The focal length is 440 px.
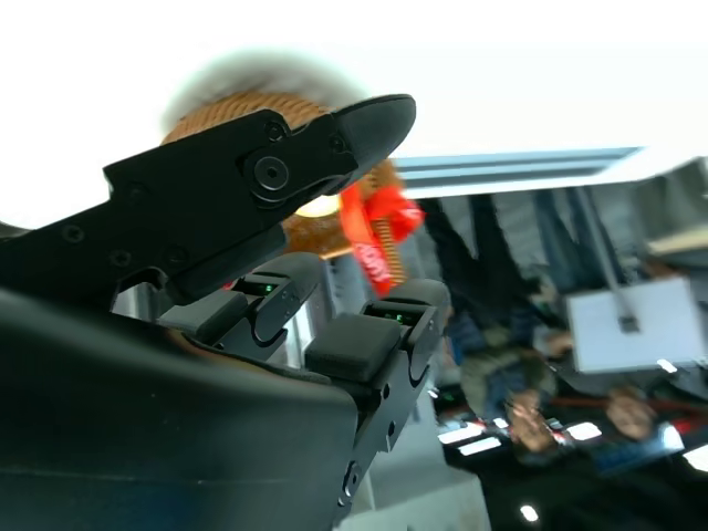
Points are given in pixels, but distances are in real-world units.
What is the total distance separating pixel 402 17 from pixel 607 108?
0.307m

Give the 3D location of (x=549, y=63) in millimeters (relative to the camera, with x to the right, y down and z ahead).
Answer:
(160, -171, 361)

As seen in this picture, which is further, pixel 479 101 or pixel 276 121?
pixel 479 101

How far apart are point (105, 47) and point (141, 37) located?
2.0 centimetres

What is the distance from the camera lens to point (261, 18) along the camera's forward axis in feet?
0.803

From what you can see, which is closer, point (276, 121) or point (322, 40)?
point (276, 121)

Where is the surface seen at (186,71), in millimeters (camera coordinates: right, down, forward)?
(-104, -121, 265)

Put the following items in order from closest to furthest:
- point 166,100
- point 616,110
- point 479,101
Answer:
point 166,100, point 479,101, point 616,110

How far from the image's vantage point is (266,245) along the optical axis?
0.083 meters

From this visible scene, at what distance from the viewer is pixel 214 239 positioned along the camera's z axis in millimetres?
74

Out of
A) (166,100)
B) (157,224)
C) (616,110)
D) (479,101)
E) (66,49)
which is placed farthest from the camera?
(616,110)

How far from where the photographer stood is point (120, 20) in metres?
0.224

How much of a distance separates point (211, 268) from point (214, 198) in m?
0.012

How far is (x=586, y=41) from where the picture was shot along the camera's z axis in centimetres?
34.3

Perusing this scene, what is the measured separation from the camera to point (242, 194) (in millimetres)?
76

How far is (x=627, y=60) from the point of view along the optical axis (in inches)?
15.07

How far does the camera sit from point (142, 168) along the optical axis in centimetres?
6.8

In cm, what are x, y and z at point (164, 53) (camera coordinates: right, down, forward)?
(-11.1, -12.4, 24.8)

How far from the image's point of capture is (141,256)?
69 millimetres

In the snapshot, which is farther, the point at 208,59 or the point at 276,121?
the point at 208,59

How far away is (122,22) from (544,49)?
0.969 feet

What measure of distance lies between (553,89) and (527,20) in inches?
4.75
